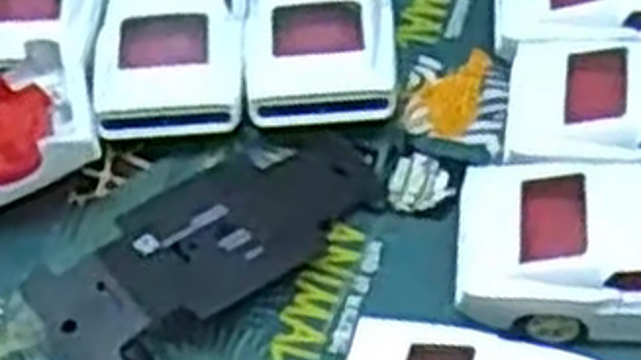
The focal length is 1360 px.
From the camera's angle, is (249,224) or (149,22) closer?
(249,224)

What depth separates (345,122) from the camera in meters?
0.47

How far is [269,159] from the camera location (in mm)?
465

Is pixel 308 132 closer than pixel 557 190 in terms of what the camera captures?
No

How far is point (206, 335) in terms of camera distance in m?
0.43

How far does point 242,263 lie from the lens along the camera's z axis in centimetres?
43.8

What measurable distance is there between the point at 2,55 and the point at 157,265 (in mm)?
108

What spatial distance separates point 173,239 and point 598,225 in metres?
0.13

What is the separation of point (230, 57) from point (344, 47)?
40 mm

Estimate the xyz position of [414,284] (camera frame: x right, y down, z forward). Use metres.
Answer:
(0.031, 0.034, 0.446)

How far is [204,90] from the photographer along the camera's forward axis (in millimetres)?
473

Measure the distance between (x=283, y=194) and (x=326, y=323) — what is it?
4.8 centimetres

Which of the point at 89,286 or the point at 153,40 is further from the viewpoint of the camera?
the point at 153,40

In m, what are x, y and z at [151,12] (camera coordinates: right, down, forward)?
(-0.061, -0.061, 0.492)

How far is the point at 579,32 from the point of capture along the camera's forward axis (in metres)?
0.47

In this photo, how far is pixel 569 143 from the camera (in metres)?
0.44

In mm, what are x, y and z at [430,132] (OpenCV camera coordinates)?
(39, -17, 483)

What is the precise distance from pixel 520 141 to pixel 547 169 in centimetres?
1.9

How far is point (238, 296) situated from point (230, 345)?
0.02 m

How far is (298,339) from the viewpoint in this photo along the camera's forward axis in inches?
17.06

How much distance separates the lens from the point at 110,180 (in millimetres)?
486
